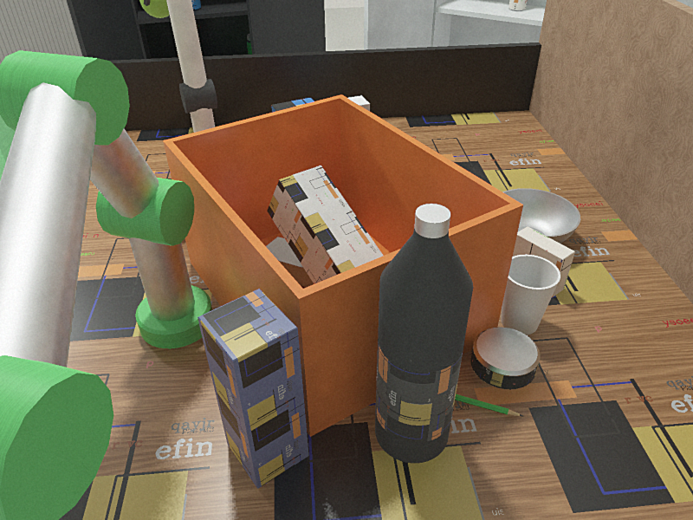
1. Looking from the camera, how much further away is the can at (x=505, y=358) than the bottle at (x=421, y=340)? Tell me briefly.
Around 199 millimetres deeper.
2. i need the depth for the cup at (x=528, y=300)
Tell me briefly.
759 millimetres or so.
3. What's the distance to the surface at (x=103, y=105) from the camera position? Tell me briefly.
About 541 millimetres from the camera.
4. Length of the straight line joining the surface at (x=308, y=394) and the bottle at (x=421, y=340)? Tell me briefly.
That's roughly 171 millimetres.
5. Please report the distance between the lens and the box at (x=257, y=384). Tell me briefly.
The box at (x=257, y=384) sits about 539 millimetres away.
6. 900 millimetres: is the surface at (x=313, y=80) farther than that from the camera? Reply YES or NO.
YES
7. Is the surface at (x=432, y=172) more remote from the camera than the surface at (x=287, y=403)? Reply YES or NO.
YES
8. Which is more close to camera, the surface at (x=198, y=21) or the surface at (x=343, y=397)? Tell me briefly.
It's the surface at (x=343, y=397).
